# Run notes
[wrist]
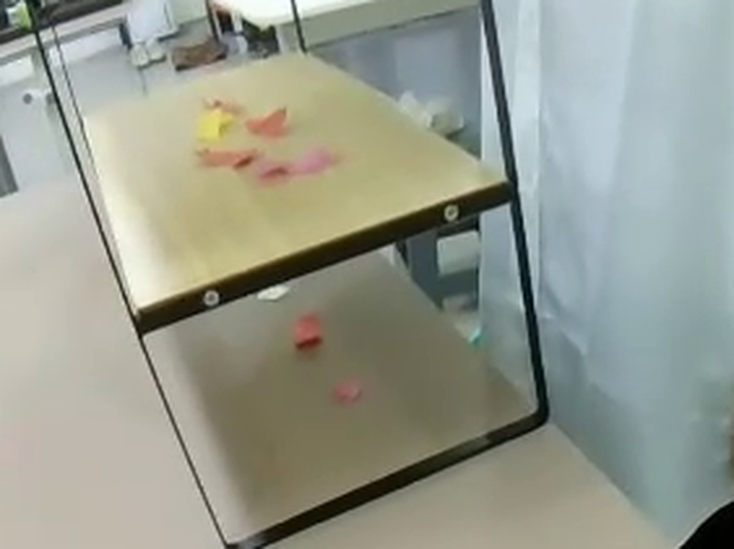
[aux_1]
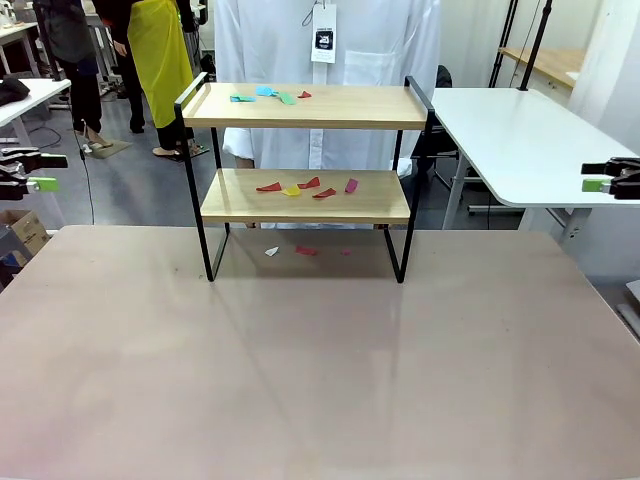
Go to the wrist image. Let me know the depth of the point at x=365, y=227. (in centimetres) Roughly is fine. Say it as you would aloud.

Forty-seven centimetres

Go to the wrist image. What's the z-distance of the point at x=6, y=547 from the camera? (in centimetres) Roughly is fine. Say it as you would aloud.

Fifty-six centimetres

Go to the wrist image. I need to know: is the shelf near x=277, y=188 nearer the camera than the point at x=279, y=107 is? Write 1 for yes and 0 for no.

1

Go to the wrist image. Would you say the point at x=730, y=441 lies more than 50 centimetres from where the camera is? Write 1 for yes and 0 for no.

1

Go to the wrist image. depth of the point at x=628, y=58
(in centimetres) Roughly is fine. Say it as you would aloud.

Fifty-four centimetres

